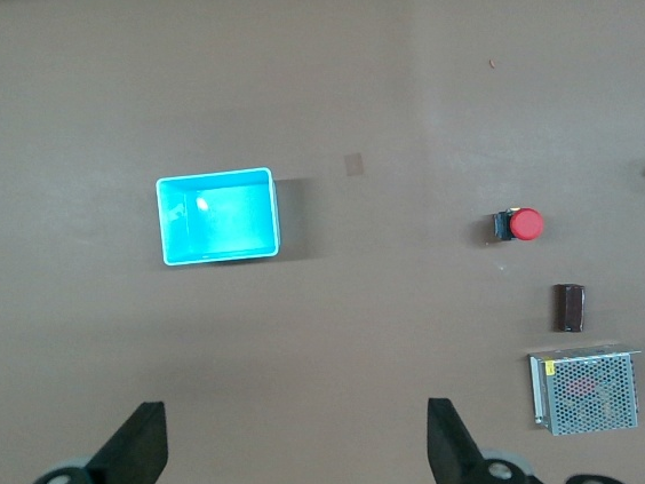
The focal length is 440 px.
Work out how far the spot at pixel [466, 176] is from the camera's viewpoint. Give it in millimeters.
598

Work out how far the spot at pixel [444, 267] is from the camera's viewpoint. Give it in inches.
23.7

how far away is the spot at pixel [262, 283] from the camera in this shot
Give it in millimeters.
614

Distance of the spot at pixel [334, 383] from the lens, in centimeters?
61.2

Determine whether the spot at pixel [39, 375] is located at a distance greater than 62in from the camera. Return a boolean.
false

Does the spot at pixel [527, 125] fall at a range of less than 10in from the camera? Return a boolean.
false

